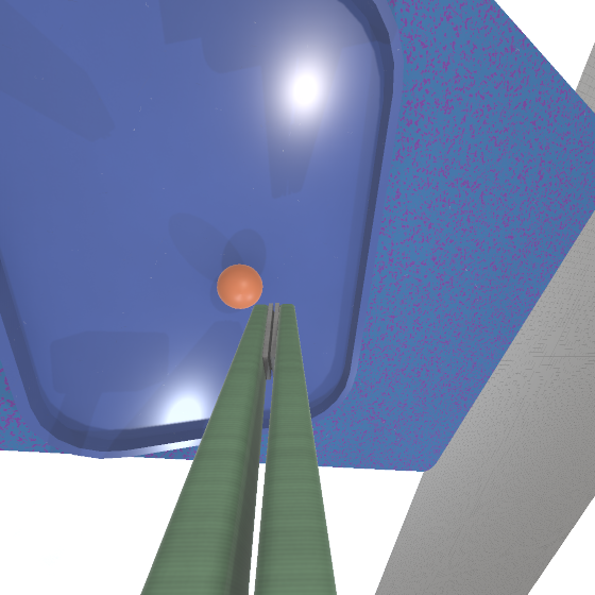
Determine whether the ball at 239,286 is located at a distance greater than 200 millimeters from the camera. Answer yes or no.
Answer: no
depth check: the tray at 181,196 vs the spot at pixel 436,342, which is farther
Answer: spot at pixel 436,342
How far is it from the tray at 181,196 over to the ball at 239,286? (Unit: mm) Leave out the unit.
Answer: 58
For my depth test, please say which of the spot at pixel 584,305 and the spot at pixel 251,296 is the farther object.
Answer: spot at pixel 584,305
